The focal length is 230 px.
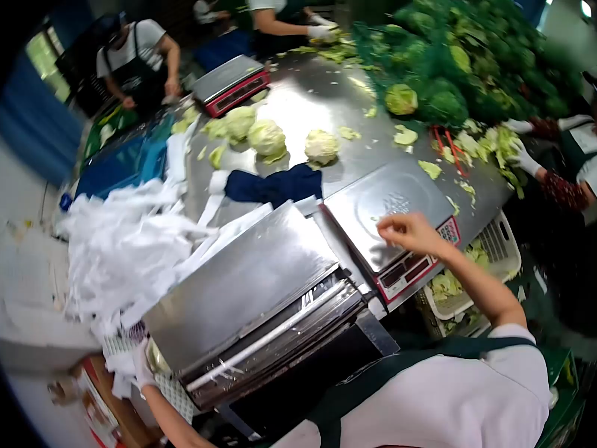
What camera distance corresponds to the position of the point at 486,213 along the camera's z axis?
594mm

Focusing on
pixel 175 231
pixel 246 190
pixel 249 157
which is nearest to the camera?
pixel 175 231

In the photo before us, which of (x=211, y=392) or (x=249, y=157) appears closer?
(x=211, y=392)

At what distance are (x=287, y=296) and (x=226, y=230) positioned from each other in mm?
295

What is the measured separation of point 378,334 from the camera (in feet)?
1.504

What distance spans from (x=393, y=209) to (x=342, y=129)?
15.67 inches

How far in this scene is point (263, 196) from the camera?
0.673 metres

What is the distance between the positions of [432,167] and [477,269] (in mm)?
490

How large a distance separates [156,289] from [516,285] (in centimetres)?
206.9

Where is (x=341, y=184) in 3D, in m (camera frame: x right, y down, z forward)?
(0.131, -0.123, 0.692)

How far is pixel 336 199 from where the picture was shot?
0.566 m

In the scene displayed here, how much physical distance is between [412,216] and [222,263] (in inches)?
15.44

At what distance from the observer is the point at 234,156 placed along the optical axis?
30.77 inches

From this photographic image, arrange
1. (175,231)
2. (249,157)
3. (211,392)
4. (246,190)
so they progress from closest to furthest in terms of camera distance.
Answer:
(211,392)
(175,231)
(246,190)
(249,157)

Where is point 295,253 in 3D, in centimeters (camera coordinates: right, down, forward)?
(-0.7, 5.9, 46.9)

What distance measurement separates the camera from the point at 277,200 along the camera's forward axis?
654mm

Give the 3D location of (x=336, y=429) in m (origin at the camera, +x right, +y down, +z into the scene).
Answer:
(0.039, 0.260, 0.201)

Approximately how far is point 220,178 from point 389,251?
532 mm

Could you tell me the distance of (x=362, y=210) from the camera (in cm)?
54.7

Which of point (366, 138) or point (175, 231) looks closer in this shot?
point (175, 231)

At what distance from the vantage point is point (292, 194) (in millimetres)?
640

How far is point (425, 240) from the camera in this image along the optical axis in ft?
1.090

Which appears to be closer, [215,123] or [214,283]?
[214,283]
